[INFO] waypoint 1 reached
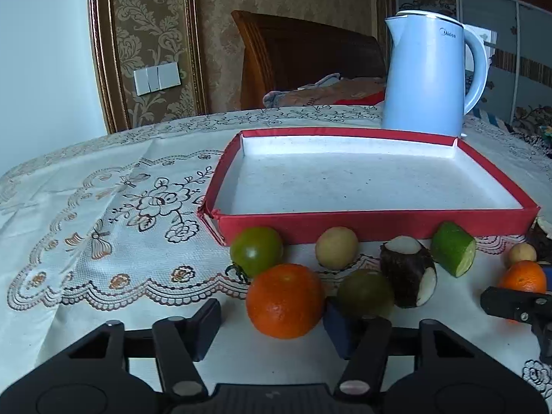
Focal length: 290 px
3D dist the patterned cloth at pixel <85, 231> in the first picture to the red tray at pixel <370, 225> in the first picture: 265 mm
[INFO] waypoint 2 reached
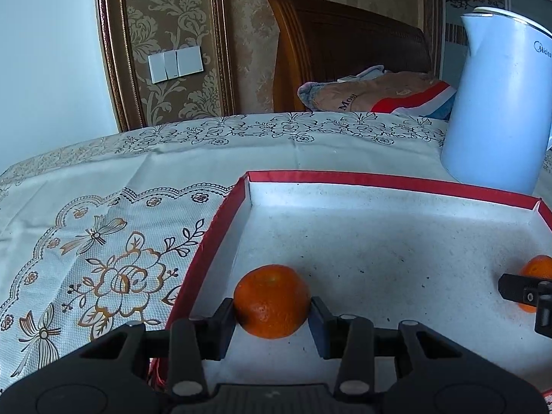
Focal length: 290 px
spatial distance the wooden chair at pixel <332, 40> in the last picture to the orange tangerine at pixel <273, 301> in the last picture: 1262 mm
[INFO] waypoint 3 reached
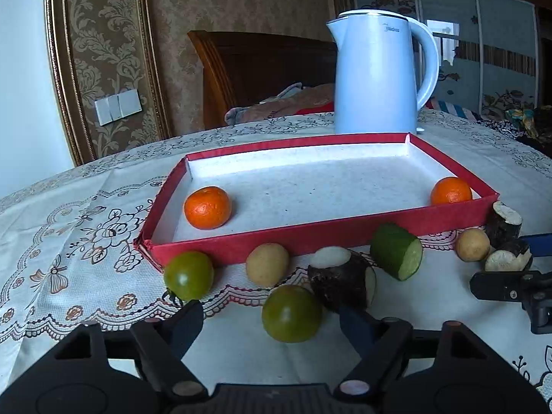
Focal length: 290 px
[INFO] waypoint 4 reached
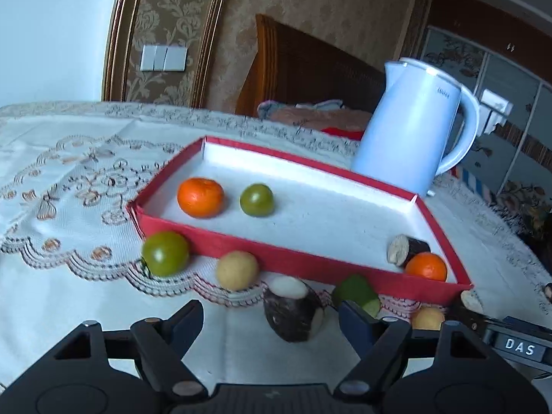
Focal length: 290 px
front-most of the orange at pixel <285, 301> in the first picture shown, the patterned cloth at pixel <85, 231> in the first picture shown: the orange
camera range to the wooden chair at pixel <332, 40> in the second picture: 1002 mm
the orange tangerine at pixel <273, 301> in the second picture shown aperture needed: 39 mm
